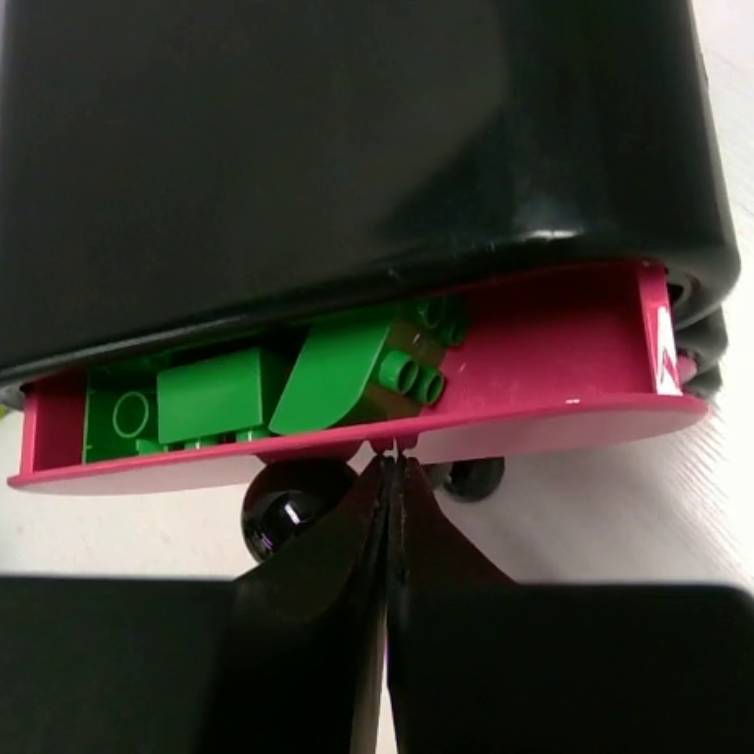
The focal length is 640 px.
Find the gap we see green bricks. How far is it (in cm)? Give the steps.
Pixel: (219, 397)
Edge pixels: (212, 358), (226, 432)
Apparent span = √((226 - 212)² + (432 - 358)²) = 75 px
Real span ≈ 1.9 cm
Depth = focal length × real span / apparent span = 640 × 1.9 / 75 = 16.2 cm
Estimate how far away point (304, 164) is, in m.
0.125
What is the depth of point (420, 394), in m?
0.147
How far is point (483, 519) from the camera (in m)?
0.289
